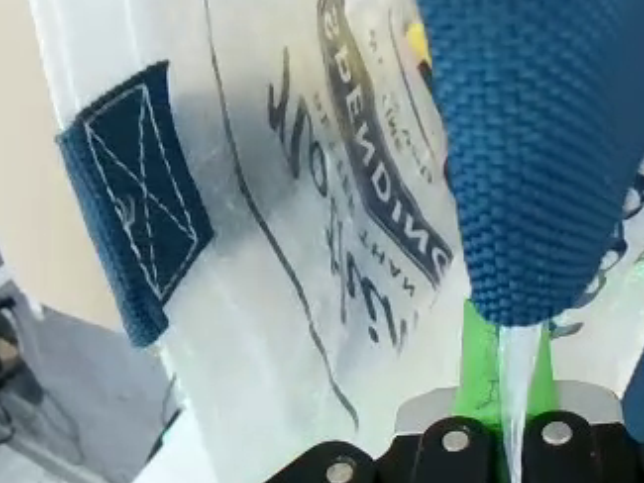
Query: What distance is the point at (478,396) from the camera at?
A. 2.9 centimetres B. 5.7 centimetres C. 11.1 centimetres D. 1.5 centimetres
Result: C. 11.1 centimetres
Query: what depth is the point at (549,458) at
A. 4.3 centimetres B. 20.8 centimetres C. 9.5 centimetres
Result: C. 9.5 centimetres
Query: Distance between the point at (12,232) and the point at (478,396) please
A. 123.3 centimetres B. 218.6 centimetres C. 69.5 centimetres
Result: C. 69.5 centimetres
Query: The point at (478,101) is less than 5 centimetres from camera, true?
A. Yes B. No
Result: B. No
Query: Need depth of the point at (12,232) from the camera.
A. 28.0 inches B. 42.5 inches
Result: A. 28.0 inches
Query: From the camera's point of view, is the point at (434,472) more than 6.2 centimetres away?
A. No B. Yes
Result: B. Yes
